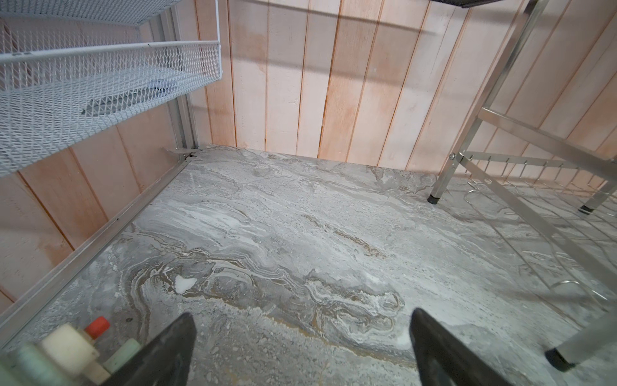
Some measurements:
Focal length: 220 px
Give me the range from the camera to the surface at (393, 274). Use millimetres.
254

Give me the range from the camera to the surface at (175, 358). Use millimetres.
79

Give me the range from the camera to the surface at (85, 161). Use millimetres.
274

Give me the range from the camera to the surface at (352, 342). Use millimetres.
192

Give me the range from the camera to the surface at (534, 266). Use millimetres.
289

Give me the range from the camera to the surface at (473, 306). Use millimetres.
234

